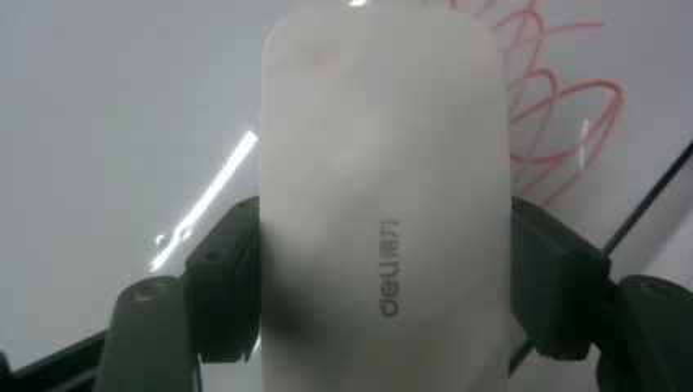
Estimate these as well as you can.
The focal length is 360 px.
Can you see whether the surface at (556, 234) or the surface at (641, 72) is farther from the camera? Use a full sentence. Between the surface at (556, 234) and the surface at (641, 72), the one lying at greater depth is the surface at (641, 72).
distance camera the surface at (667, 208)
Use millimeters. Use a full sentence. From the viewpoint of this photo, the surface at (667, 208) is 136 mm away.
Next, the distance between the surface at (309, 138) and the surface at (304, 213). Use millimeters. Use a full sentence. Measured in 3D, the distance from the surface at (309, 138) to the surface at (304, 213) is 18 mm.
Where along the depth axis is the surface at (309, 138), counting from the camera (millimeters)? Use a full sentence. The camera's distance to the surface at (309, 138) comes out to 84 mm.
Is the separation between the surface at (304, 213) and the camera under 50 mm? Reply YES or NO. NO
